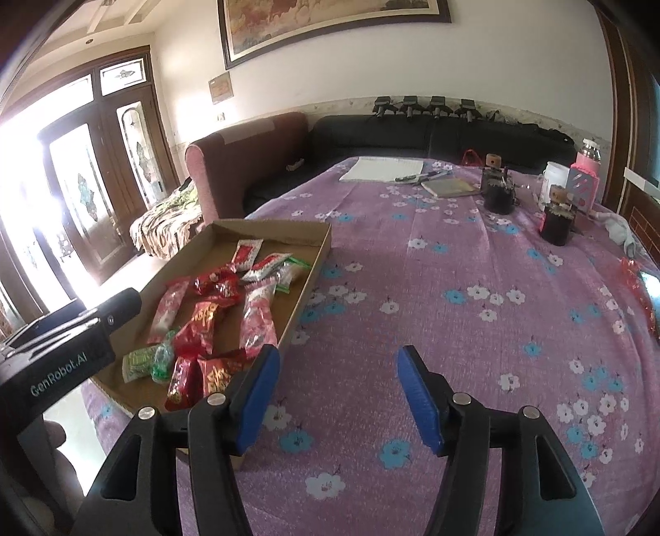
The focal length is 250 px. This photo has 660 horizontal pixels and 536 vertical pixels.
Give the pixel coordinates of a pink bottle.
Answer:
[589,157]

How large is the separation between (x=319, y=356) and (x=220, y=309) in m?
0.116

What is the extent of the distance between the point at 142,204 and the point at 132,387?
3.161 meters

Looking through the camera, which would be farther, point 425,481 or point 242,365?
point 242,365

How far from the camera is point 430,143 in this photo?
1.250 m

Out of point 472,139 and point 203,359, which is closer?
point 203,359

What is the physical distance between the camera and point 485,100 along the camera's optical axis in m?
1.085

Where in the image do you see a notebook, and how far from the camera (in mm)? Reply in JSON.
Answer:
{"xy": [449, 187], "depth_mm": 482}

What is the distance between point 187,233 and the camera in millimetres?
1473

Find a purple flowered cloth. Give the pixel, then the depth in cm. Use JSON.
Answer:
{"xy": [454, 289], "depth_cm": 26.3}

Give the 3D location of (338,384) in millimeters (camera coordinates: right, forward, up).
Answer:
(1, 196, -83)

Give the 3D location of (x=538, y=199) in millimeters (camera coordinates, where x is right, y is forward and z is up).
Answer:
(457, 416, 190)

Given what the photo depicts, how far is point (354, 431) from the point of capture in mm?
164

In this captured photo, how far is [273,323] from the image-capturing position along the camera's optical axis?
0.251 m

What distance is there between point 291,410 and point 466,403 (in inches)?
5.91

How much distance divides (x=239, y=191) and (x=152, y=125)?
7.573 feet

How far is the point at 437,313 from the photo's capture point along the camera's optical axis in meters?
0.241

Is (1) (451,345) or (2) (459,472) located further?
(1) (451,345)

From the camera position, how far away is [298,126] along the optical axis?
1615mm

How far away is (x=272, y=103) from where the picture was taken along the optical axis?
171.7cm
